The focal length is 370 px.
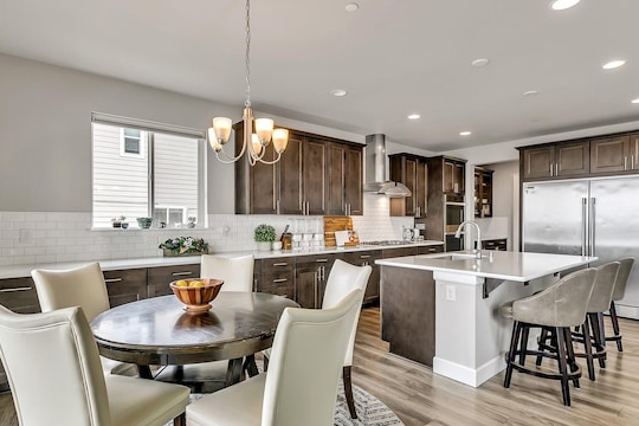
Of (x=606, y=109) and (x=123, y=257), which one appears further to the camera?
(x=606, y=109)

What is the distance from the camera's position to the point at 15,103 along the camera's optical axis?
309cm

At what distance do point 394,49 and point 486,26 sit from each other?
0.68m

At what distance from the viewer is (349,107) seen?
4611 mm

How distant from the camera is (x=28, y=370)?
4.22ft

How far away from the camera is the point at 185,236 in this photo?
4049 millimetres

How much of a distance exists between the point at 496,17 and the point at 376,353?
289cm

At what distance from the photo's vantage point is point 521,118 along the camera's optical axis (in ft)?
16.9

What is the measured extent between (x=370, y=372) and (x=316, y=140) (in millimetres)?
3012

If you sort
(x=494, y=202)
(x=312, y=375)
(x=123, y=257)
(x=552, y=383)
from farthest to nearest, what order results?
1. (x=494, y=202)
2. (x=123, y=257)
3. (x=552, y=383)
4. (x=312, y=375)

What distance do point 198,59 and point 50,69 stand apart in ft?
4.46

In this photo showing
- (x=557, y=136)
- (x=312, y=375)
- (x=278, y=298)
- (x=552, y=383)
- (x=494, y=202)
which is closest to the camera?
(x=312, y=375)

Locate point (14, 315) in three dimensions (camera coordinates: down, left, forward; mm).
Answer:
(359, 1068, 1256)

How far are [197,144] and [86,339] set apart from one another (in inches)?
130

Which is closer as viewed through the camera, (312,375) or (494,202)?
(312,375)

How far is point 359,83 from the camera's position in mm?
3821

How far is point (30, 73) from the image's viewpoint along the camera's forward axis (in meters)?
3.16

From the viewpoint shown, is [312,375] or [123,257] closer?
[312,375]

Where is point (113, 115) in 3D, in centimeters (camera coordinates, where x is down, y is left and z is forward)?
(-95, 202, 359)

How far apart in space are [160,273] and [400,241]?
427 cm

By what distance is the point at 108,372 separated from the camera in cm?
197

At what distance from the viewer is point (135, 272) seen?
3139 mm

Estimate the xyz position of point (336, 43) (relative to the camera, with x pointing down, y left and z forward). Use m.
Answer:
(-1.32, -0.13, 2.93)
